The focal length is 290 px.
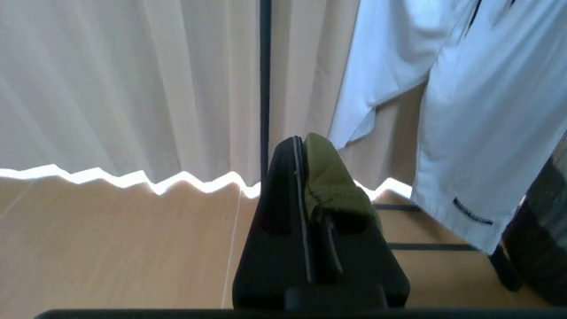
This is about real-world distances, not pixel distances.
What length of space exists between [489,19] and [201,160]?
88.4 centimetres

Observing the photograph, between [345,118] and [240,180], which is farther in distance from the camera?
[240,180]

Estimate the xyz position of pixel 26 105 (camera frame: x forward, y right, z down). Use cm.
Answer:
(93.3, -82.9, -16.9)

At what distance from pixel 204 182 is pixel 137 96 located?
0.395 metres

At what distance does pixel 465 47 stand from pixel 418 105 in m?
0.301

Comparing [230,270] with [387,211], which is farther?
[387,211]

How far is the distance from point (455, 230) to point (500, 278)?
0.952 ft

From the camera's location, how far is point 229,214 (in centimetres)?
104.2

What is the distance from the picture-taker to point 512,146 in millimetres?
575

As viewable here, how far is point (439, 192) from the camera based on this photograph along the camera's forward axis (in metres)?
0.769

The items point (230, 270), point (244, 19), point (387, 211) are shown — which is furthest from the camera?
point (387, 211)

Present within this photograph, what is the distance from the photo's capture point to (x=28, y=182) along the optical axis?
114.1 centimetres

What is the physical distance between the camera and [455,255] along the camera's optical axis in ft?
3.049

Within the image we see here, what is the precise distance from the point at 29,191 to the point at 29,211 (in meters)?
0.105

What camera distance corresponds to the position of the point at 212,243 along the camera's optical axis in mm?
956

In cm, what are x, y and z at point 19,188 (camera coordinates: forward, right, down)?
(111.9, -102.2, 11.8)

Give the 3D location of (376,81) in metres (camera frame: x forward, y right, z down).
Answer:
(0.753, 0.244, -0.200)

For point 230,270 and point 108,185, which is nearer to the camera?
point 230,270

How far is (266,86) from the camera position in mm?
655

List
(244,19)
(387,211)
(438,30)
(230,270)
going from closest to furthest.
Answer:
(438,30)
(244,19)
(230,270)
(387,211)

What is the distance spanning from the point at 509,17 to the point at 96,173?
1.331m

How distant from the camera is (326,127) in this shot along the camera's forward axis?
35.78 inches

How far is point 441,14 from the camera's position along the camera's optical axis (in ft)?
1.854
